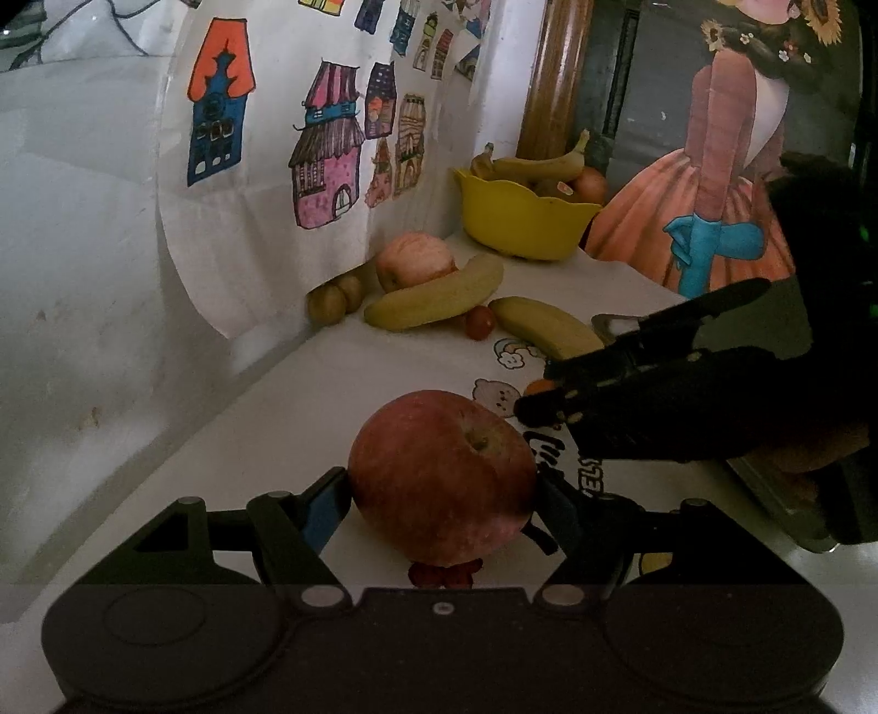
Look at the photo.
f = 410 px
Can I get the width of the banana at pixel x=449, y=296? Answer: 3.0 cm
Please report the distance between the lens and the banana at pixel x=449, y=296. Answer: 30.1 cm
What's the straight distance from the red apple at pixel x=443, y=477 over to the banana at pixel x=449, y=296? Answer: 20.0 cm
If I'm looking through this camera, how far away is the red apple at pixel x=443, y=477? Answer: 12.3 cm
